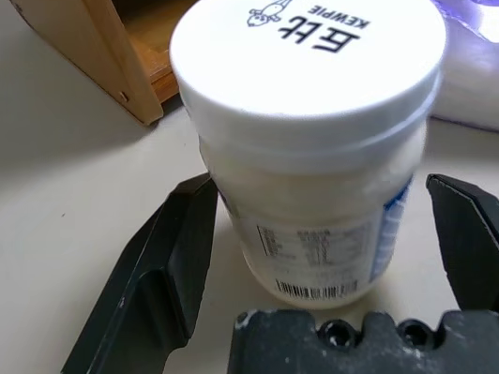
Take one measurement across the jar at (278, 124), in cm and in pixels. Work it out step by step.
Actual size ~ 4.8 cm
Edge pixels: (184, 102), (419, 159)
Apparent size = sqrt((419 - 184)**2 + (159 - 102)**2) = 242 px
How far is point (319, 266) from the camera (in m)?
0.092
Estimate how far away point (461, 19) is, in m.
0.146
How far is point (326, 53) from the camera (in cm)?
6.4
